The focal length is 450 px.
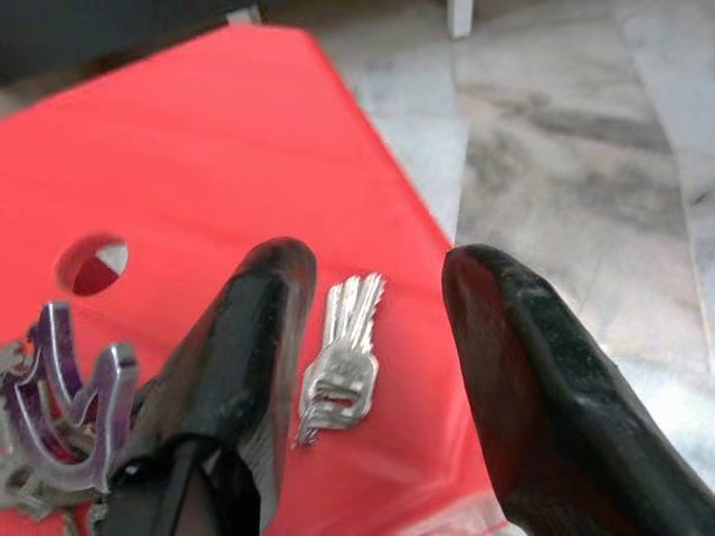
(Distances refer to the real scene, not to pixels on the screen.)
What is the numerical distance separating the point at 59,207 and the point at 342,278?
0.13 m

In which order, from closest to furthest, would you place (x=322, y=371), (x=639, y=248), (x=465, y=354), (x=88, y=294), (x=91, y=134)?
(x=465, y=354)
(x=322, y=371)
(x=88, y=294)
(x=91, y=134)
(x=639, y=248)

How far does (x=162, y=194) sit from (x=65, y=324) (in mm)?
78

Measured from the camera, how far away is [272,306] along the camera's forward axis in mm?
68

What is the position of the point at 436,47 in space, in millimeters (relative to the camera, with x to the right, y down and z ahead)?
(152, -415, 872)

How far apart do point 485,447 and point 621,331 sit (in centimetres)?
56.1

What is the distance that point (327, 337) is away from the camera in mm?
145

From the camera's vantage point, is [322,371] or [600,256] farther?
[600,256]

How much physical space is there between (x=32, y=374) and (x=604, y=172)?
0.74 meters

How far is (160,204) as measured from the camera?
7.43 inches

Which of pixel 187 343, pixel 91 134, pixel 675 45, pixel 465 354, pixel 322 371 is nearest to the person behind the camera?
pixel 187 343

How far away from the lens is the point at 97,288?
177 millimetres

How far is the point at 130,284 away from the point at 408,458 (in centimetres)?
11.9

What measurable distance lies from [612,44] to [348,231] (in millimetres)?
885

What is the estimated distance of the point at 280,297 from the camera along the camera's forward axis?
71mm

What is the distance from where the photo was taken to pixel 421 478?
0.392 ft

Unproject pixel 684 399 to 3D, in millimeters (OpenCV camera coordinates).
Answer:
(368, 154, 510)

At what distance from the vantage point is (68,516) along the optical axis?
12.6 cm

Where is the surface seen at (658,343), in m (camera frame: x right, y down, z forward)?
(0.363, 0.097, 0.545)

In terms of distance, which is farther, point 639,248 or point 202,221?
point 639,248

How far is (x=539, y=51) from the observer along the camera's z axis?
82.9 cm

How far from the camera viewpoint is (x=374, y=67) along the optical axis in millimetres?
869

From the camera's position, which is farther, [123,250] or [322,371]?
[123,250]
